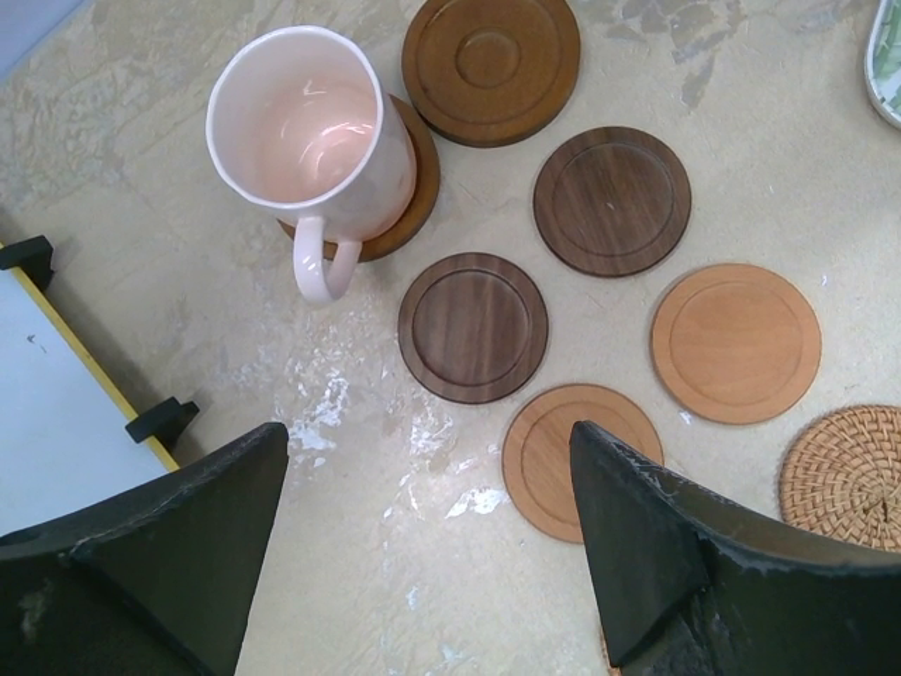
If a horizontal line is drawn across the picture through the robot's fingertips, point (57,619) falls below it.
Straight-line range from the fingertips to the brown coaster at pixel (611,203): 223 mm.
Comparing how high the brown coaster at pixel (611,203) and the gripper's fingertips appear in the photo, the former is higher.
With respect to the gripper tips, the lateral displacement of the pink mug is 80 mm to the left.
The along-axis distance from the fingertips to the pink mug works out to 229 mm.
